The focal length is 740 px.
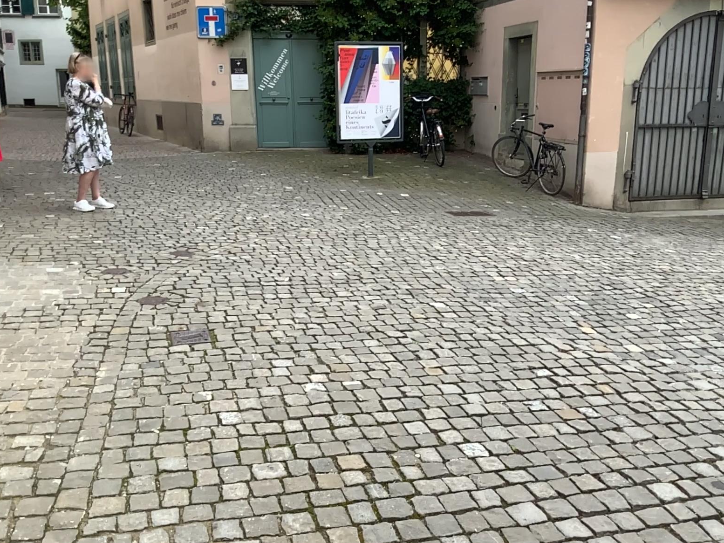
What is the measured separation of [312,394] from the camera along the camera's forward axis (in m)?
3.36

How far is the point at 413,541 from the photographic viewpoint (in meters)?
2.34

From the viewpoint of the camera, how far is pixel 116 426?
9.77 feet

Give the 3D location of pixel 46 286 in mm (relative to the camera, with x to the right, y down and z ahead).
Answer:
(-2072, 100, 4886)

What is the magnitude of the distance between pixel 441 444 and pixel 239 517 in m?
0.92

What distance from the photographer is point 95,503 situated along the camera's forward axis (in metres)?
2.44

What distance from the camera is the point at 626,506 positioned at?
2597 mm

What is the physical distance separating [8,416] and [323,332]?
1.74 meters

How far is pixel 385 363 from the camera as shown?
12.5 feet

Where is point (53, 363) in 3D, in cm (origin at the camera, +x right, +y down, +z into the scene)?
(-149, 44, 359)

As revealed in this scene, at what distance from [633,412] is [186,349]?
2.22 meters

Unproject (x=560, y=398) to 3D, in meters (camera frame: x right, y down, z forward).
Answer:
(0.94, 0.60, 3.51)

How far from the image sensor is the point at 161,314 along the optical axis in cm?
441

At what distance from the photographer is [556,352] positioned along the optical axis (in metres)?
4.15

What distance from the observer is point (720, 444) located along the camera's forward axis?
313cm

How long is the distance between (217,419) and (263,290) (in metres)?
1.97
